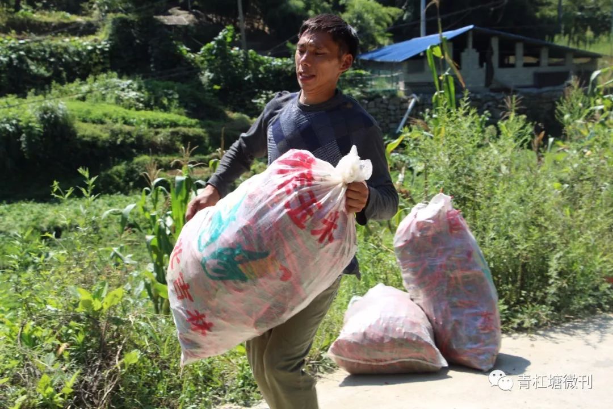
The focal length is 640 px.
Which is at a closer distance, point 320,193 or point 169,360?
point 320,193

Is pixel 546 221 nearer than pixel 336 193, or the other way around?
pixel 336 193

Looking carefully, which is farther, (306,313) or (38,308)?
(38,308)

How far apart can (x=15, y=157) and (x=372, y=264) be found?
10.5 meters

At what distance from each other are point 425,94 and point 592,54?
322 inches

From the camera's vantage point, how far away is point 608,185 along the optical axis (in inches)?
173

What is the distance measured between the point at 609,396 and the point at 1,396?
2.44m

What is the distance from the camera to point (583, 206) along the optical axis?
4316mm

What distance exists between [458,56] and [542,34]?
295 inches

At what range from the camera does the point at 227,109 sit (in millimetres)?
17469

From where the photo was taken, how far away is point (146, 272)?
11.1 ft

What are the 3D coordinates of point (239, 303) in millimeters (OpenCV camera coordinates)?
(-197, 292, 1895)

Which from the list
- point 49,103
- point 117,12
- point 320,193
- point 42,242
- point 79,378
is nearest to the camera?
point 320,193

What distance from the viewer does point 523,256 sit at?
3844mm

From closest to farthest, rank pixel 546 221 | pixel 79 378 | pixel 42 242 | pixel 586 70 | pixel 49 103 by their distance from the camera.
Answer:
pixel 79 378 < pixel 42 242 < pixel 546 221 < pixel 49 103 < pixel 586 70

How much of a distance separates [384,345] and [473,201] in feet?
4.67

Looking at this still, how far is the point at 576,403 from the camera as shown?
2.70 metres

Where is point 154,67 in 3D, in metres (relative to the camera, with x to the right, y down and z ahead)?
(-4.34, -3.90, 18.36)

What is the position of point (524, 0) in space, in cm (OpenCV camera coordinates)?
(915, -858, 2698)

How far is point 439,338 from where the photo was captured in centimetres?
315

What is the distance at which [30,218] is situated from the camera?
912cm

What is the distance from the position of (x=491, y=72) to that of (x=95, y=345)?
72.4 feet

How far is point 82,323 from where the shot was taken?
8.67 ft
